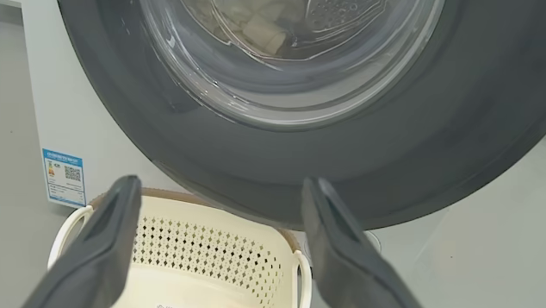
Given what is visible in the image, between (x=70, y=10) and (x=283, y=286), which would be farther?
(x=283, y=286)

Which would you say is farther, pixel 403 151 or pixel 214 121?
pixel 214 121

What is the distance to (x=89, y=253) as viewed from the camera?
8.1 cm

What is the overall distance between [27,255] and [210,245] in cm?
29.2

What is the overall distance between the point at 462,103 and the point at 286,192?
17.8 centimetres

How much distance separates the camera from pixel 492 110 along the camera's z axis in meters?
0.305

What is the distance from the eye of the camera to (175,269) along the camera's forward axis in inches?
25.62

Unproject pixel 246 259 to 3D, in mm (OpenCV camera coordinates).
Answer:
(-40, 156, 633)

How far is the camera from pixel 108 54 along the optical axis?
45.6 cm

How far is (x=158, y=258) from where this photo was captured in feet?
2.118

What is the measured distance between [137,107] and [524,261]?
789mm

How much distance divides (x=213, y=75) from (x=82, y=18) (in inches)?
6.32

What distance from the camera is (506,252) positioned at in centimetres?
88.1

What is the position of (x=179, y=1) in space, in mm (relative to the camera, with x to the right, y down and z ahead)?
(-105, -172, 456)

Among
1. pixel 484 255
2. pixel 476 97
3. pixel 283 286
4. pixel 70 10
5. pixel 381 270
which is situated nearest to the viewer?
pixel 381 270

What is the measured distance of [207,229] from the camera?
0.623 metres

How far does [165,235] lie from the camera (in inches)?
24.83

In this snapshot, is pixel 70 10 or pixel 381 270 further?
pixel 70 10

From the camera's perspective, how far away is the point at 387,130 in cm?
36.5

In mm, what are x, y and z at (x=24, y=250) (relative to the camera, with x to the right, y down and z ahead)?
(-395, 156, 634)

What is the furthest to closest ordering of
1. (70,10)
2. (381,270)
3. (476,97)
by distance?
(70,10), (476,97), (381,270)

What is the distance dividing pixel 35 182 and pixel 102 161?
0.244m

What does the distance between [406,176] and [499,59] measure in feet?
0.360
